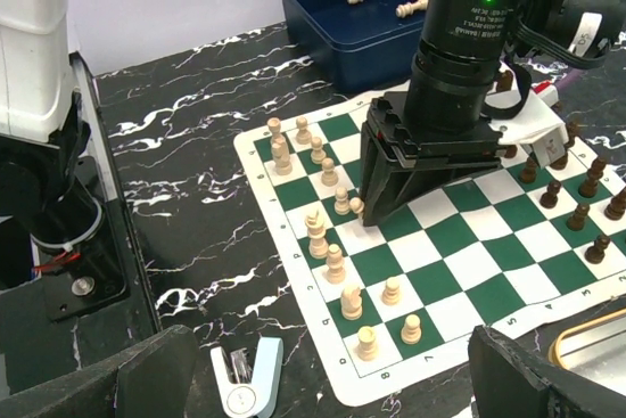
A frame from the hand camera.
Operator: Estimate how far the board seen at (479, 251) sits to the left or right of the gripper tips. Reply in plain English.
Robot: The lateral offset of the board from the gripper fingertips is 12.1cm to the right.
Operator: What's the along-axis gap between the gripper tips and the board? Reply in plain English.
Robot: Projected onto the approach axis, the distance from the fingertips to the board comes to 21.6cm.
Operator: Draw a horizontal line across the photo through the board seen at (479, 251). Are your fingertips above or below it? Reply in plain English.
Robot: In the photo, the fingertips are below the board seen at (479, 251).
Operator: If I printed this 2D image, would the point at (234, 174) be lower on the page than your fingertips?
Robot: No.
